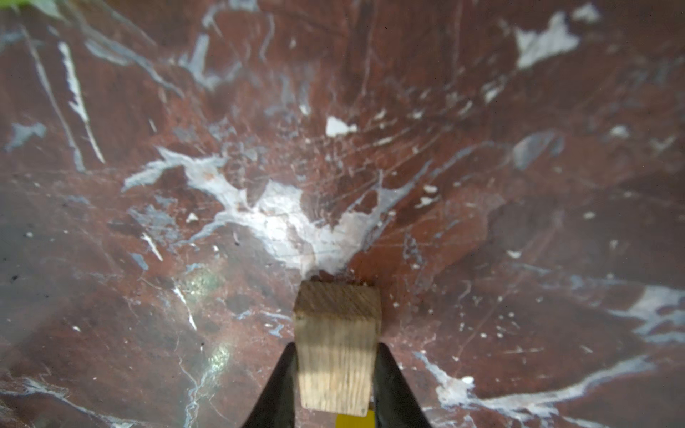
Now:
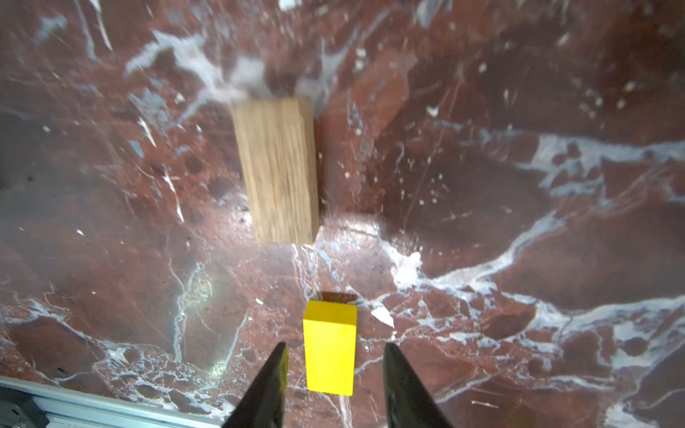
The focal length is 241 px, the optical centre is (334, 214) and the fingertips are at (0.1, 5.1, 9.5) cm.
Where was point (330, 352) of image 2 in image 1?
out of view
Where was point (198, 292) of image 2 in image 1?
[212, 388]
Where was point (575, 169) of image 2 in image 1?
[681, 320]
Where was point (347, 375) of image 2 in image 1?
out of view
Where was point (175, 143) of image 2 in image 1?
[186, 260]
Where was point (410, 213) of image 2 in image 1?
[467, 343]
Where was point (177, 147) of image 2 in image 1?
[188, 264]
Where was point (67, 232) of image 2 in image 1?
[62, 327]
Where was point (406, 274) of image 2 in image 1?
[454, 393]
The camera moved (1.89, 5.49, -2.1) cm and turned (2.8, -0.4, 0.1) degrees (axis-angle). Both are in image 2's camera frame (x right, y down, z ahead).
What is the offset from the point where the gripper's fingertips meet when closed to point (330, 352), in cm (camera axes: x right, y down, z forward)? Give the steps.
In image 1: out of view, so can't triangulate
Depth by eye ≈ 14.3 cm
Right of the camera ≈ -0.2 cm
Down from the camera ≈ 7.6 cm
Offset = (right, down, depth) - fingertips = (-0.2, 7.6, 14.3) - (0.1, 5.1, 9.5) = (-0.3, 2.5, 4.8) cm
Is that point where the fingertips would close? no
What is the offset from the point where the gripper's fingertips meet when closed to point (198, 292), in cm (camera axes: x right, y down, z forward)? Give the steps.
In image 1: (212, 388)
Lens distortion: small
With the camera's turn undone = (212, 388) rotated by (-2.8, 0.4, -0.1) degrees = (210, 406)
Shift in y = 406 - 292 = 114 px
Pixels from centre = 406 - 214 = 192 px
Depth = (focal length * move down - pixels from centre * move ahead) / shift = (241 * 5.49 - 192 * (-2.1)) / 114 = (1323.09 - (-403.2)) / 114 = 1726.29 / 114 = 15.1 cm
Right of the camera ≈ -8.6 cm
Down from the camera ≈ 4.5 cm
Offset = (right, down, depth) - fingertips = (-8.6, 4.5, 15.1) - (0.1, 5.1, 9.5) = (-8.7, -0.6, 5.6) cm
Is that point where the fingertips would close? no
